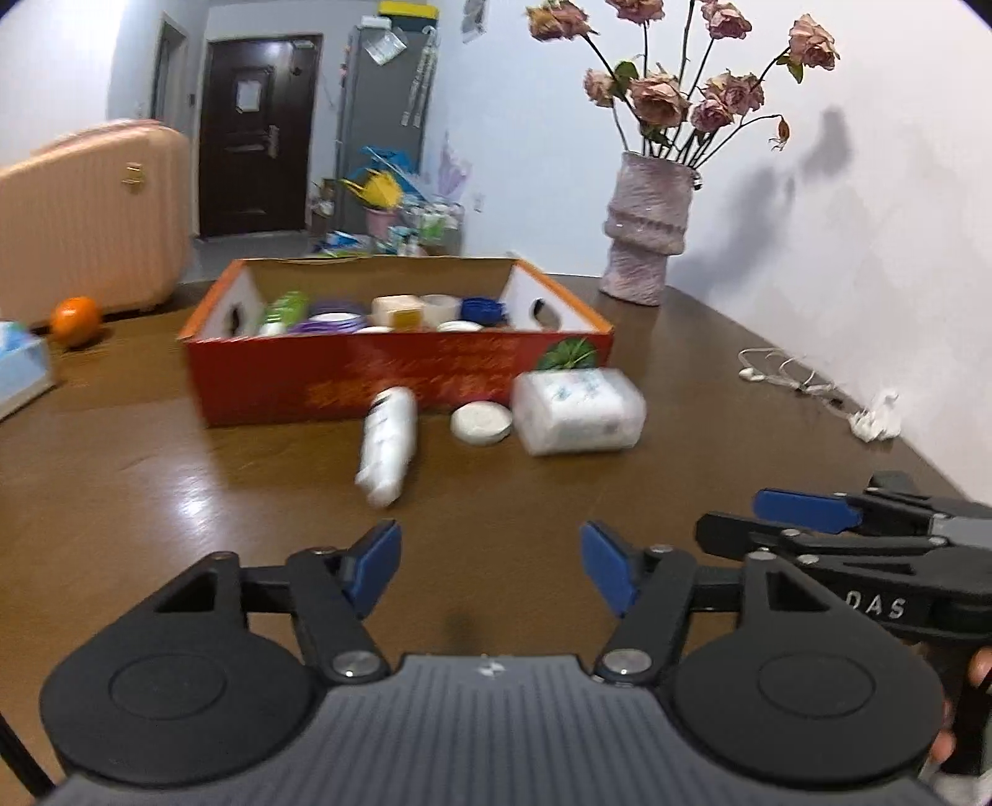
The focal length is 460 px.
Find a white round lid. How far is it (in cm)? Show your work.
Pixel: (477, 423)
Edges: (451, 423), (511, 423)
Span in the image = 511 − 451 = 60 px
True span ≈ 4.4 cm
Distance = focal length × true span ÷ span in the image = 460 × 4.4 ÷ 60 = 33.7 cm
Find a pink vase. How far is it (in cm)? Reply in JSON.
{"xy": [645, 225], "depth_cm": 62.7}
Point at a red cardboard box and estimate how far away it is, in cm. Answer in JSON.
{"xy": [325, 376], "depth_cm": 30.0}
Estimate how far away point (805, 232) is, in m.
0.572
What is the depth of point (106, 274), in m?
0.390
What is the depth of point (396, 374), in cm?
31.7
